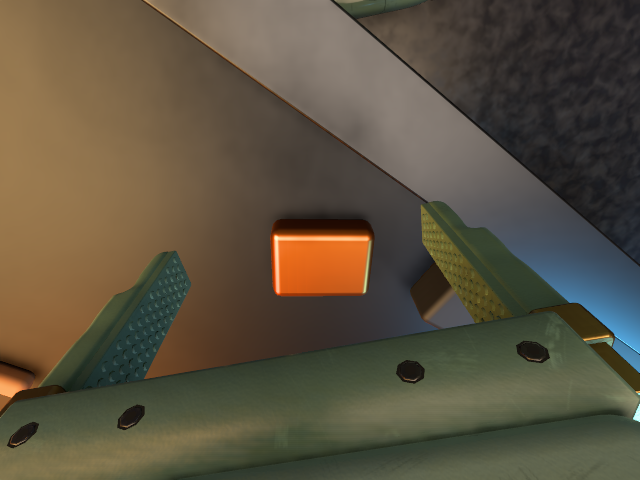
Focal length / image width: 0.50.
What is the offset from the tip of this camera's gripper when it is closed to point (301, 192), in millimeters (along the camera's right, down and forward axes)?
(-6, -41, 112)

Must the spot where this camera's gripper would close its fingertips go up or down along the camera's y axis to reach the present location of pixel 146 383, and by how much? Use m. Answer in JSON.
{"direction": "down", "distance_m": 0.026}

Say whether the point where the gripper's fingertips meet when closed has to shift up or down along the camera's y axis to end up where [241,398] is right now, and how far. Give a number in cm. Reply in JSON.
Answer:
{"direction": "down", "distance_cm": 2.5}

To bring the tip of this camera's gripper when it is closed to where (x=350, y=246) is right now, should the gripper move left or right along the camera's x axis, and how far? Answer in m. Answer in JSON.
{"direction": "right", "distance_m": 0.032}

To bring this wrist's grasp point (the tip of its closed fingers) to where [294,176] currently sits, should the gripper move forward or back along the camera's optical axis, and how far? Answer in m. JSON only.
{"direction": "forward", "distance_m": 0.105}

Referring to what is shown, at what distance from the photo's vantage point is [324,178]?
0.851 feet

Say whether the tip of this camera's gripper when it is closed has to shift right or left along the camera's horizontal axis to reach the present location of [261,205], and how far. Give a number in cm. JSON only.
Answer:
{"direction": "left", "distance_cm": 3.8}

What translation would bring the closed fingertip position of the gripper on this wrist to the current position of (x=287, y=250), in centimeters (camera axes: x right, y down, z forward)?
(-1.6, 0.5, 10.2)

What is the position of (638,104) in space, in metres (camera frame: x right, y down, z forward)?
(1.034, -0.440, 1.074)

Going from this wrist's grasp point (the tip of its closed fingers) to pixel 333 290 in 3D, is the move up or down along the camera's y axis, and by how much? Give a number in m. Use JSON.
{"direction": "down", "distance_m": 0.039}

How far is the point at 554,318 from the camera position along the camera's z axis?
61mm

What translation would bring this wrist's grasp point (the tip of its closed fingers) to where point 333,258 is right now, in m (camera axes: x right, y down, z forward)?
(0.019, 0.012, 0.107)

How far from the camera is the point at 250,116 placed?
23.6 cm

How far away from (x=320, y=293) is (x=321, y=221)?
0.198 ft

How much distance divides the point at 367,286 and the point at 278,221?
0.300ft

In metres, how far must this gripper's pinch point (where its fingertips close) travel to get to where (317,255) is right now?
0.106

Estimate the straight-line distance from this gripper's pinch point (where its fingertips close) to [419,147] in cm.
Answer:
12.1

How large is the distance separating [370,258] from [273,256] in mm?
77

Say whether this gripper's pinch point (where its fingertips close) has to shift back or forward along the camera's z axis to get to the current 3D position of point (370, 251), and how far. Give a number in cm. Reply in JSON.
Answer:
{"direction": "forward", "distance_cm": 10.7}

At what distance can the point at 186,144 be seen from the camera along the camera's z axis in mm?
243
